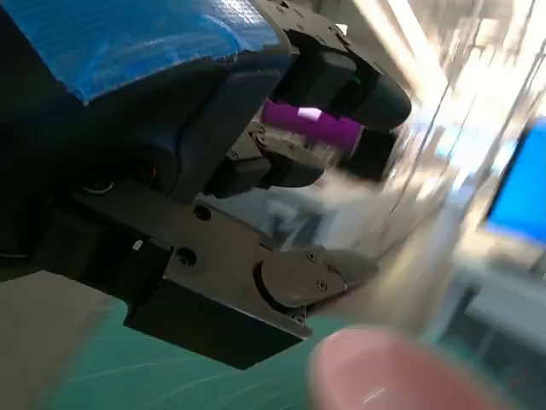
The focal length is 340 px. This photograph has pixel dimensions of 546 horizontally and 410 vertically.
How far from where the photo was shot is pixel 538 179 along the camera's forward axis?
994 mm

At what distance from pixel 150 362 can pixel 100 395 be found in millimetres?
59

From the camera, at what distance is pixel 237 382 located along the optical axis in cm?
37.1

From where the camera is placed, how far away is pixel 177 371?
36.1 centimetres

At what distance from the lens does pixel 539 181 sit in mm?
995

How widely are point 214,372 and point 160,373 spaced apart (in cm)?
5.8

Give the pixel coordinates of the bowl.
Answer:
(384, 376)

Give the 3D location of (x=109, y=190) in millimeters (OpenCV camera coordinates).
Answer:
(-30, -3, 62)

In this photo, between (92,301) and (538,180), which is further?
(538,180)

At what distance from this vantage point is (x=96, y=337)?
0.375m

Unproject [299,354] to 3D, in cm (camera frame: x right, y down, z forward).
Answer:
(3.6, 19.6, 44.6)

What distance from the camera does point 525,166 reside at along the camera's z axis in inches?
39.08

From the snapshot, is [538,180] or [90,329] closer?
[90,329]

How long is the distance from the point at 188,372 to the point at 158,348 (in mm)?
49

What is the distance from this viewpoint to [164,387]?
33.8 cm

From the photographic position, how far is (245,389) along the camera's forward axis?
36.5cm

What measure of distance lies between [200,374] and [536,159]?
3.653ft
